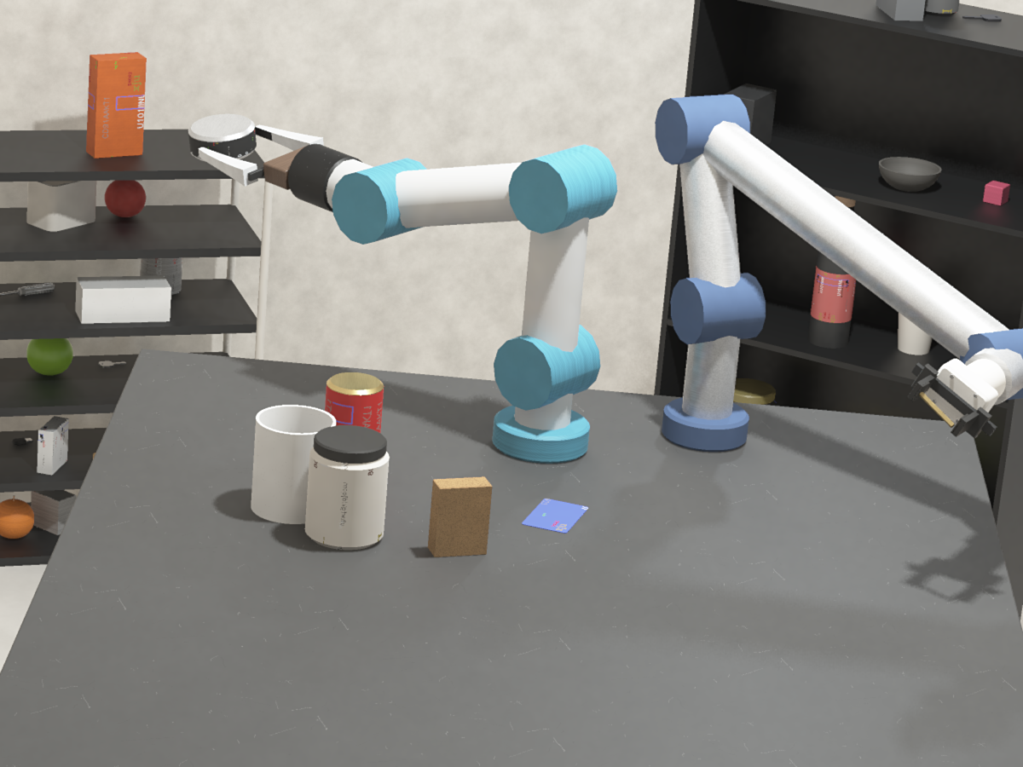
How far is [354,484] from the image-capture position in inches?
140.79

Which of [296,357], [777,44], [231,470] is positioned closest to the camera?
[231,470]

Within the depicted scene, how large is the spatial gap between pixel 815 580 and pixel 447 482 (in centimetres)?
42.5

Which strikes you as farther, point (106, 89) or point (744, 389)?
point (106, 89)

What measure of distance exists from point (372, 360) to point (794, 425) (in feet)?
7.21

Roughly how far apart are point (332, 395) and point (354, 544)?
0.22 meters

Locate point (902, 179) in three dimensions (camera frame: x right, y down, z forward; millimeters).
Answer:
(560, -293, 4676)

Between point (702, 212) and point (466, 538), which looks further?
point (702, 212)

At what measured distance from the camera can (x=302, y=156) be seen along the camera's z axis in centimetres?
401.4

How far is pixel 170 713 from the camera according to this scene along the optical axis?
3.20m

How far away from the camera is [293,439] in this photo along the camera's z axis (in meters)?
3.63

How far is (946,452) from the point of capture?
13.247ft

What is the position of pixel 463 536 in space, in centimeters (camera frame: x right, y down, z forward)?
(-5.3, 16.9, 361.1)

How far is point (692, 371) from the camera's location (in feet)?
13.03

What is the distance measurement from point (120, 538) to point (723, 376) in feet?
2.63

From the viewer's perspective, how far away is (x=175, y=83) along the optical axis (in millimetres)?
5877

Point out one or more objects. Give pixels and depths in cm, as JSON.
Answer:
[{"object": "jar", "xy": [347, 487], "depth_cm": 357.7}, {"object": "card", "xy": [555, 516], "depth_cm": 374.6}]

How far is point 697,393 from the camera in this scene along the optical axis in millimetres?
3973
